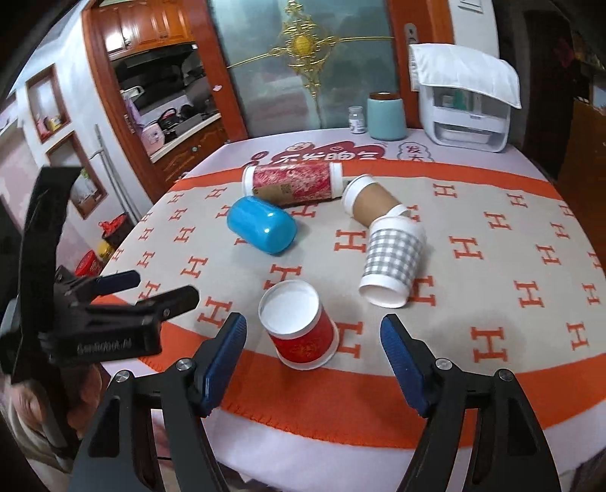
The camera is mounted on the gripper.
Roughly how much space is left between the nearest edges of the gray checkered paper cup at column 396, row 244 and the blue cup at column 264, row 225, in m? 0.11
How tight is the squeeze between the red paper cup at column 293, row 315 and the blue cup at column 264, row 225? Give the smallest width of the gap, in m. 0.11
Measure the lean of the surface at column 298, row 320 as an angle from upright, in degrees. 88
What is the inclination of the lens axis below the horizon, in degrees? 44
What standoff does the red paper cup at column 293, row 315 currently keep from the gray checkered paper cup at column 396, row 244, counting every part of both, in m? 0.05
